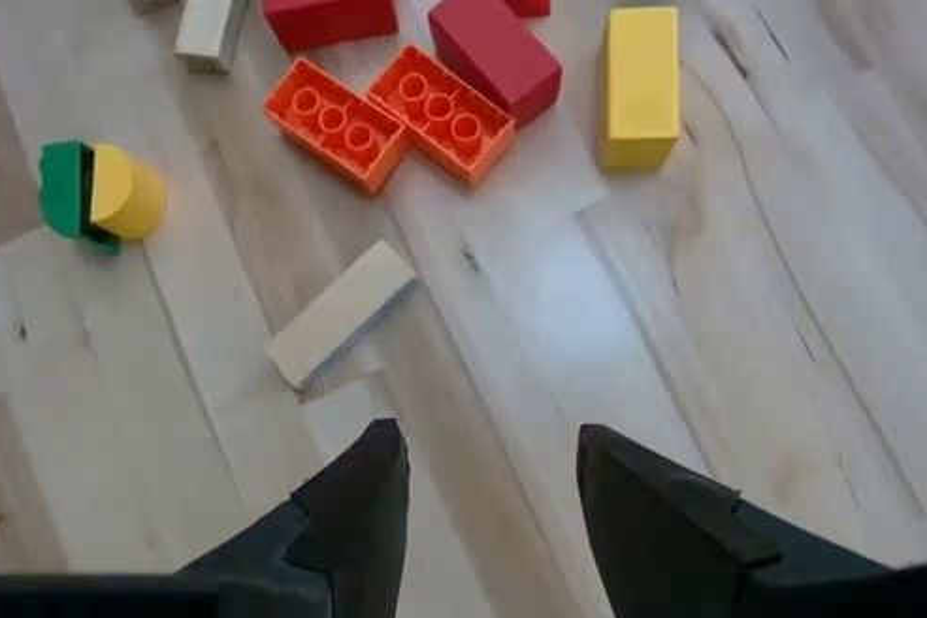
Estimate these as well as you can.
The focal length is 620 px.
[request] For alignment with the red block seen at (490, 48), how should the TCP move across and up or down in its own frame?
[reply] You'd move 1.1 centimeters right and 8.4 centimeters up.
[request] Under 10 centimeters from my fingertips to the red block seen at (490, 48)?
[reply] nope
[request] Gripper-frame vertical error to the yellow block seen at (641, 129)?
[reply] Shift 5.0 centimeters up.
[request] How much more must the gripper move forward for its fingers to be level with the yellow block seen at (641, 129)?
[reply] About 18.0 centimeters along the axis.
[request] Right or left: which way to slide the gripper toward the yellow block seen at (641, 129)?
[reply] Should be right.
